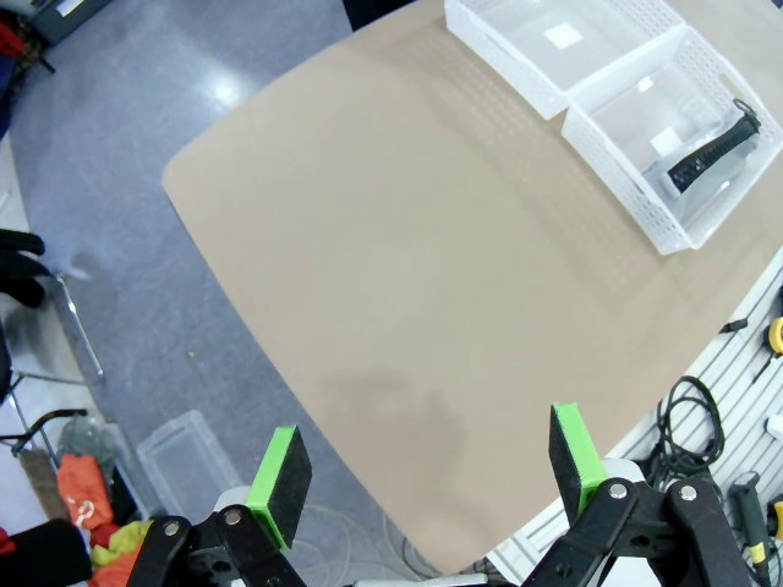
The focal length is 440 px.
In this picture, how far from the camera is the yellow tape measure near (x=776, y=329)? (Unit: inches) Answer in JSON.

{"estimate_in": 20.9}

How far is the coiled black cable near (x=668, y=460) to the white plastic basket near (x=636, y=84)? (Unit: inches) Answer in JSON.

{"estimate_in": 20.9}

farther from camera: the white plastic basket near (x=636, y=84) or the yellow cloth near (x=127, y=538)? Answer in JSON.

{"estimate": "yellow cloth"}

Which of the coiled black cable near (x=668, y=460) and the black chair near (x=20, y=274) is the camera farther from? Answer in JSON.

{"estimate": "black chair"}

